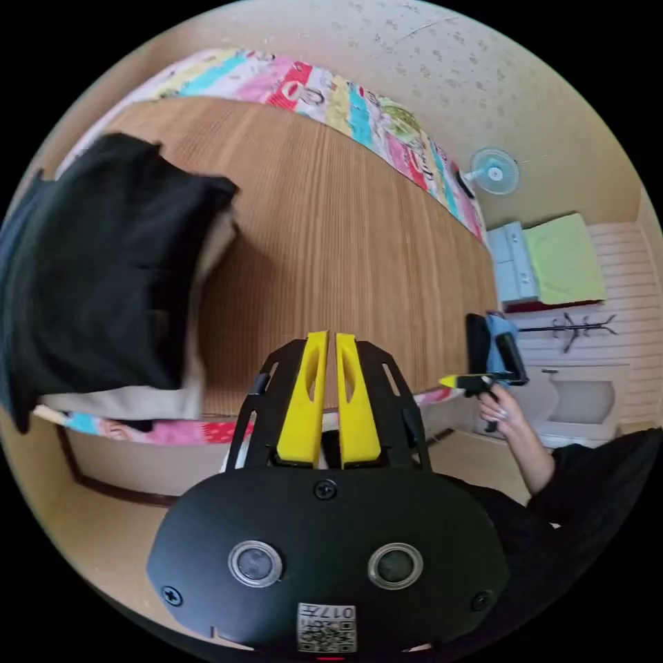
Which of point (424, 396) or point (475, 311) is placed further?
point (475, 311)

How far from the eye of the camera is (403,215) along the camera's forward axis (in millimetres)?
480

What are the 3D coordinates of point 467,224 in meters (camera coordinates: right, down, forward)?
(0.683, -0.590, 0.768)

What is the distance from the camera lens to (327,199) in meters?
0.344

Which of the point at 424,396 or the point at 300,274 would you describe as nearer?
the point at 300,274

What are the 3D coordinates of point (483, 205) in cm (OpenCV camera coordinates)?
(132.9, -119.1, 119.5)

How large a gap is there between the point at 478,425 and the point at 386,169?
277.0 centimetres

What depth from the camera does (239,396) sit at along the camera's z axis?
9.91 inches

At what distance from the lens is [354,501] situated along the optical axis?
0.140 feet

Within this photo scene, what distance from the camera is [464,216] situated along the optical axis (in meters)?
0.765

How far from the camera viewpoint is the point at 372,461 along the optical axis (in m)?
0.060

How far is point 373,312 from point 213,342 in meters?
0.297

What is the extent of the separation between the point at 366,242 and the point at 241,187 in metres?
0.274

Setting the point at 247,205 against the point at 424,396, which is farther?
the point at 424,396

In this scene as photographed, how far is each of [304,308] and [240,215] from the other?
19.2 cm

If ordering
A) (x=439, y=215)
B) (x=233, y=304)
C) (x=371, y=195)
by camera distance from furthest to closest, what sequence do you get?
(x=439, y=215)
(x=371, y=195)
(x=233, y=304)

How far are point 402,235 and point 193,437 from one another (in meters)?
0.620

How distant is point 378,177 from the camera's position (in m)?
0.438

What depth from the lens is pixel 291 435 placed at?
0.066 m

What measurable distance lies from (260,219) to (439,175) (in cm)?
98.1

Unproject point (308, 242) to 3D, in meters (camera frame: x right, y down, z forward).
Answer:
(-0.047, -0.171, 0.321)

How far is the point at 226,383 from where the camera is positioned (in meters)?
0.245

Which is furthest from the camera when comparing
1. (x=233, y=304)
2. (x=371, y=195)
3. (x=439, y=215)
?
(x=439, y=215)
